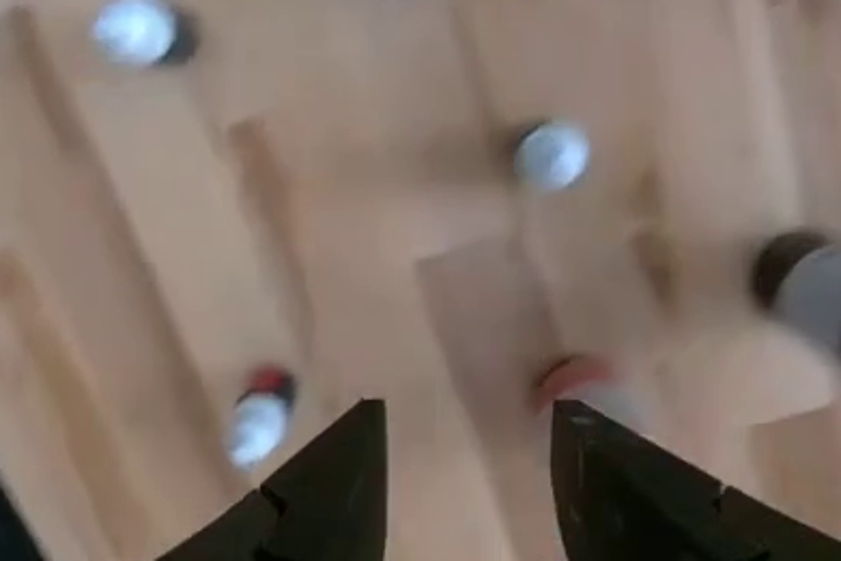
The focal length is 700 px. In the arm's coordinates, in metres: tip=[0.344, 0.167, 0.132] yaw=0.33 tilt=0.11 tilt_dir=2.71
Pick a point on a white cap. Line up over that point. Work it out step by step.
White cap: pixel (136, 22)
Going straight down, the gripper lands at: (471, 249)
Offset right in the image ≈ -0.092 m
Offset up in the image ≈ 0.070 m
Image right, in the arm's axes = (cos(yaw), sin(yaw)) = (cos(0.33), sin(0.33)) = (0.946, 0.324)
Image up, in the arm's axes = (-sin(yaw), cos(yaw)) = (-0.324, 0.946)
Move = offset right × image right + offset up × image up = -0.092 × (0.946, 0.324) + 0.070 × (-0.324, 0.946) = (-0.110, 0.036) m
Target = tip + move = (0.344, 0.167) + (-0.110, 0.036) = (0.234, 0.203) m
Length of the move = √((-0.110)² + 0.036²) = 0.116 m
Lined up to begin with (within 0.02 m)? 0.116 ≥ 0.02, so no
